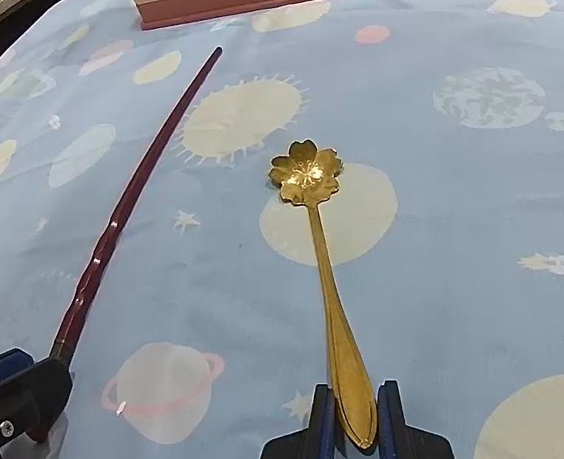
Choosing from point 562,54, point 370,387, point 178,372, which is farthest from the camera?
point 562,54

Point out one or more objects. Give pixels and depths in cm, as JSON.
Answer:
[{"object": "gold spoon", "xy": [331, 294], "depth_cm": 14.8}]

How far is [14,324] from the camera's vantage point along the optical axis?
0.183 m

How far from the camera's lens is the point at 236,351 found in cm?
14.5

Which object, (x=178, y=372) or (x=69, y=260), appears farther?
(x=69, y=260)

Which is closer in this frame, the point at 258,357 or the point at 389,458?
the point at 389,458

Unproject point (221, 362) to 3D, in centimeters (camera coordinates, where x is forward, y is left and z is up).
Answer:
(14.4, 2.0, -4.2)

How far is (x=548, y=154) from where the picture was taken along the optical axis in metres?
0.158

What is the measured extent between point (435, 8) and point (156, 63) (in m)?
0.185

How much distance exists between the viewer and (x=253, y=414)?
12.9cm

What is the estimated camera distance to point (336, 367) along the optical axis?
130mm

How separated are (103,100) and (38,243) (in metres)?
0.117

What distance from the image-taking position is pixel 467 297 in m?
0.132

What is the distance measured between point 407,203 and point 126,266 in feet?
0.373

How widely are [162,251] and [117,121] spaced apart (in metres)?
0.120

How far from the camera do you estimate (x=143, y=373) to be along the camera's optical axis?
0.148 metres

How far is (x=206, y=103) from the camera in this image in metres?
0.243

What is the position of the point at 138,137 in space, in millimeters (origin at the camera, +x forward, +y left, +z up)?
(241, 79, 51)
